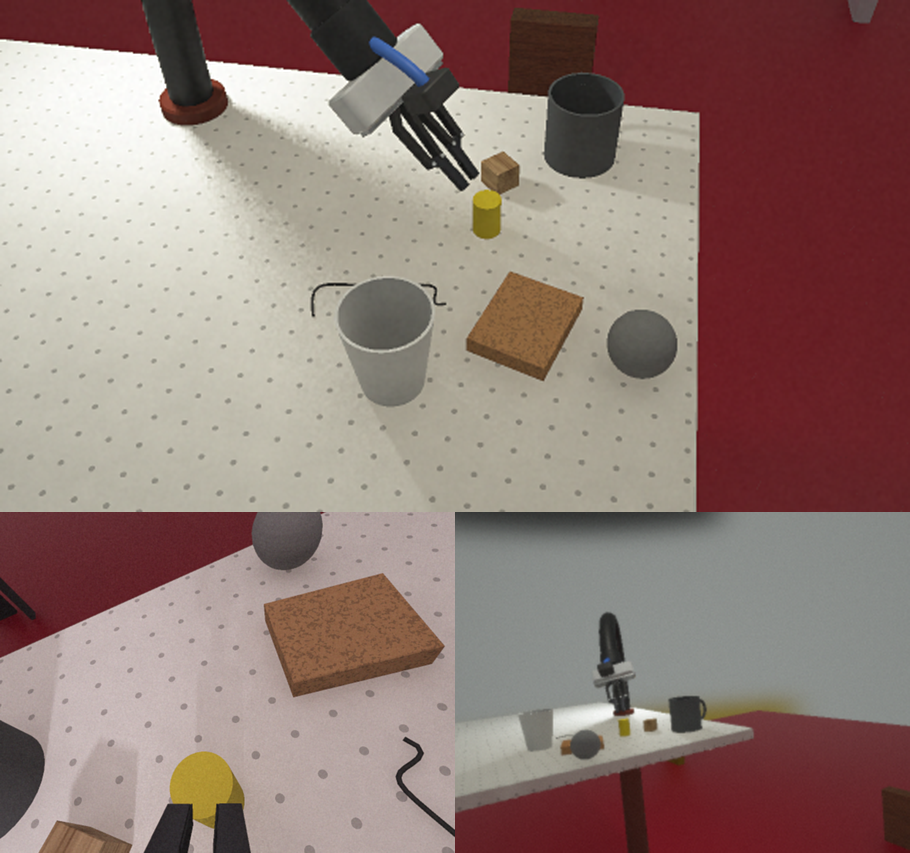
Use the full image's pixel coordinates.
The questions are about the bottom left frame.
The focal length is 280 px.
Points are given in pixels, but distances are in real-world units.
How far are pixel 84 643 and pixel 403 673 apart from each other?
0.946 feet

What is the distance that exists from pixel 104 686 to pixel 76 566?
247.8 centimetres

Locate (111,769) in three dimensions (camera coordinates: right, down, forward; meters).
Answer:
(-0.084, 0.063, 0.200)

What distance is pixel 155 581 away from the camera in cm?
193.2

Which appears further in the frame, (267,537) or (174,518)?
(174,518)

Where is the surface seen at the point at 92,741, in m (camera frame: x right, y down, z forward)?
(-0.106, 0.047, 0.216)

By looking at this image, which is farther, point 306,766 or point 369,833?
point 306,766

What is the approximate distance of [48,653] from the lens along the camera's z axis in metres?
0.283

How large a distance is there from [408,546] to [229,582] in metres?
0.182

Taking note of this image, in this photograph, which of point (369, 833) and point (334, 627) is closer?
point (369, 833)

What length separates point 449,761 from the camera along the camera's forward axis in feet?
0.540

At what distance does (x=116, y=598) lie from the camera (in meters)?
1.903

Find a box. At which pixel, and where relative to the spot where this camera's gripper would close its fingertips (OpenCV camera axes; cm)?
[348, 635], offset (9.7, -8.6, 9.4)

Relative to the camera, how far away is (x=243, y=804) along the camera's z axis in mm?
168

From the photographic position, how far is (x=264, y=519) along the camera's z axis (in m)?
0.244

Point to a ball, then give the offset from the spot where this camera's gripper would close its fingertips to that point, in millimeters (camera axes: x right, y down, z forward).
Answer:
(286,537), offset (61, -178, 132)

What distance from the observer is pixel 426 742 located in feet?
0.567

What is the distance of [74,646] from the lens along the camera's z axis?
0.282 metres

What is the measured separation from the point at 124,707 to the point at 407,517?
1.166 ft

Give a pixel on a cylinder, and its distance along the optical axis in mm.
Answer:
[205,785], 136 mm
